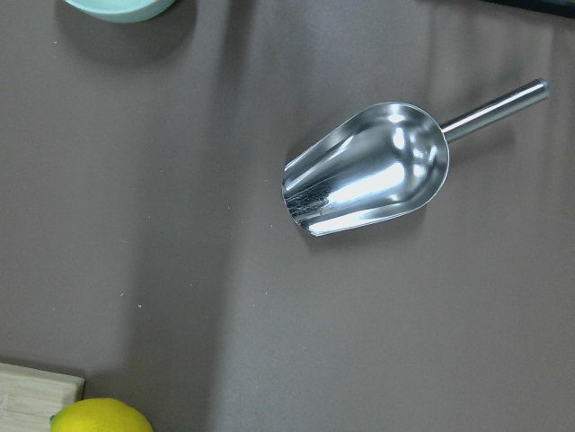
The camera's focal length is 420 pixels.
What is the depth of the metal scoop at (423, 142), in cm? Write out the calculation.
Physical size ≈ 24.0 cm
Edges: (289, 210), (545, 82)
Apparent size = √((545 - 289)² + (210 - 82)²) = 286 px
Depth = focal length × physical size / apparent size = 420 × 24.0 / 286 = 35.2 cm
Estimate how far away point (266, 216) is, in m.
0.393
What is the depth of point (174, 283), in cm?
39.0
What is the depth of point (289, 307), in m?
0.391
